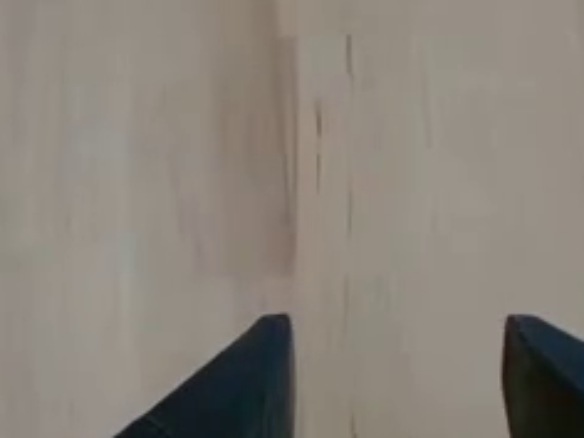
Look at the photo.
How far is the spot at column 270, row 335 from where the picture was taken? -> 9.5 centimeters from the camera.
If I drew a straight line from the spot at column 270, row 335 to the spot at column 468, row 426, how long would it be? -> 14.0 centimeters
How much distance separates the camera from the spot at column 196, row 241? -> About 22.9 centimeters from the camera.
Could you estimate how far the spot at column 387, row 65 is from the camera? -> Roughly 23.9 centimeters.
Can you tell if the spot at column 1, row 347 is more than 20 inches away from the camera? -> No
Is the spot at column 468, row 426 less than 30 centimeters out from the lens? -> Yes
